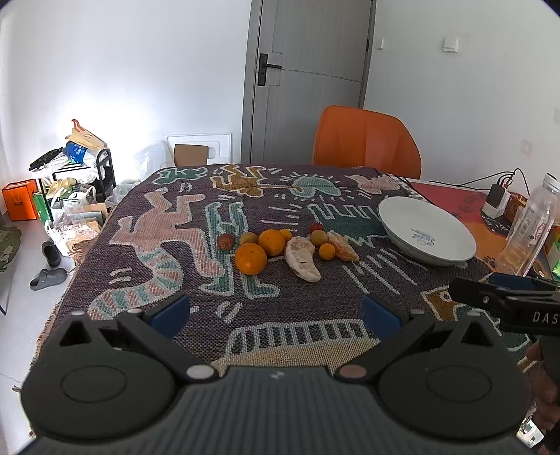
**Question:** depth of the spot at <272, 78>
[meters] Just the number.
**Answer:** 1.55

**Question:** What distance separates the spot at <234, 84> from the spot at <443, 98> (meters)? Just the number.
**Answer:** 1.30

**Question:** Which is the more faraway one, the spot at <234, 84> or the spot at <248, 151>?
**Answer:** spot at <248, 151>

